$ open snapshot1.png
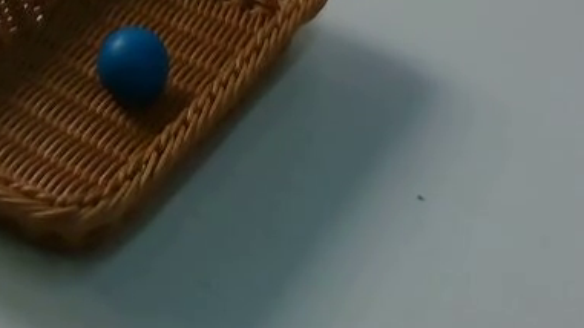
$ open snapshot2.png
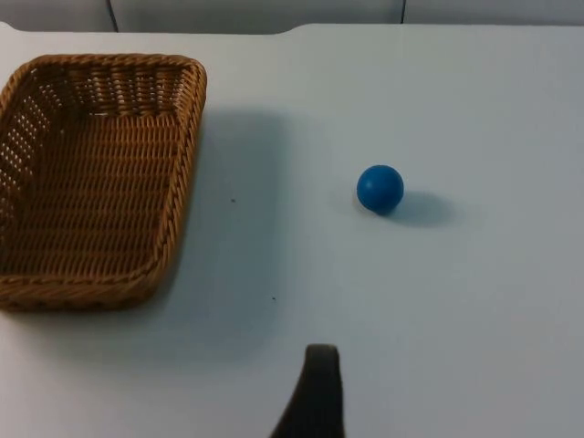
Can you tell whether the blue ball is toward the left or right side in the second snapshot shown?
right

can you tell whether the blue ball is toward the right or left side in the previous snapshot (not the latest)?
left

